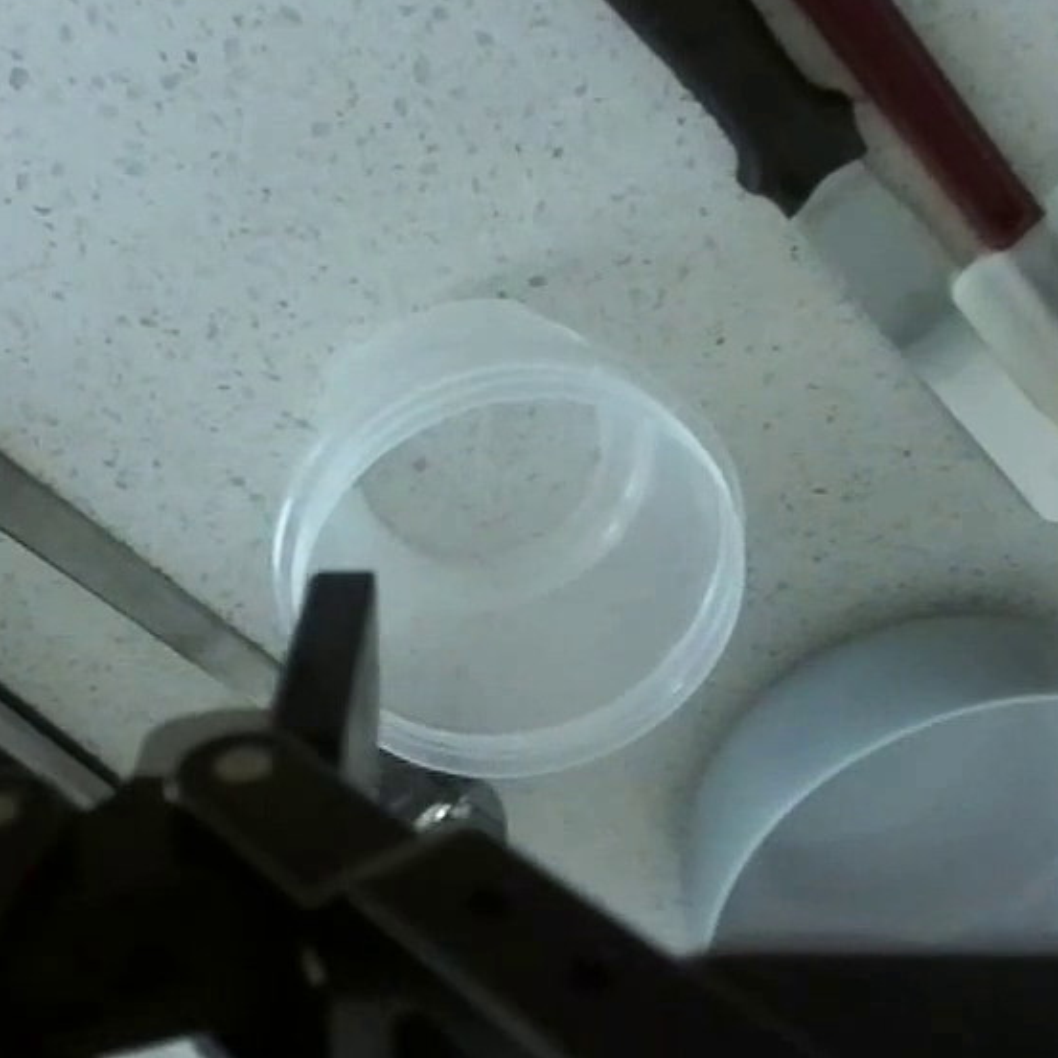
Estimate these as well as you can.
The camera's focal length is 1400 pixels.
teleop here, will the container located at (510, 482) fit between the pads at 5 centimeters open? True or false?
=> false
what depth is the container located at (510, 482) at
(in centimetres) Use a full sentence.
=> From where the picture was taken, the container located at (510, 482) is about 40.5 centimeters away.
